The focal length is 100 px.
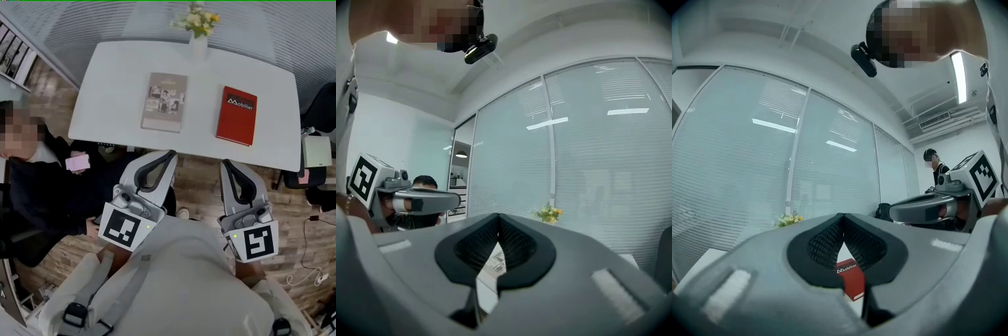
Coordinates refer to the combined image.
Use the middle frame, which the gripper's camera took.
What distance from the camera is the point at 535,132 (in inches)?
33.31

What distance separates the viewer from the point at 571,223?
0.563m

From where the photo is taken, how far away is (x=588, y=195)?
1.755ft

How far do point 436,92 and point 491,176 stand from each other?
8.368 feet

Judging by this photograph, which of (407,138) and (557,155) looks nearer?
(557,155)

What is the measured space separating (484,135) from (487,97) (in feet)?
2.421

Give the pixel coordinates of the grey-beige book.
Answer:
(494, 263)

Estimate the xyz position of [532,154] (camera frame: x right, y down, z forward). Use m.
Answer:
(0.248, -0.116, 0.840)

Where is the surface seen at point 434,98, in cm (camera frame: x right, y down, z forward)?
(-166.2, -165.9, 174.1)

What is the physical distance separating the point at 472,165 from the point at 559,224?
1245 mm

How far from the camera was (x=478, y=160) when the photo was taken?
130.1cm

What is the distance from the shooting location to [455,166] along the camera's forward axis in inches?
92.59

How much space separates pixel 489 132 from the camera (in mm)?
1255

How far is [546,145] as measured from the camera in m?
0.772

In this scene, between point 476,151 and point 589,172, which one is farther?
point 476,151

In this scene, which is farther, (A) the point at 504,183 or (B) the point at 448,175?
(B) the point at 448,175

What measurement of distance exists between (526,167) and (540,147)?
0.213 metres

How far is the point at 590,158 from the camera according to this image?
0.553m
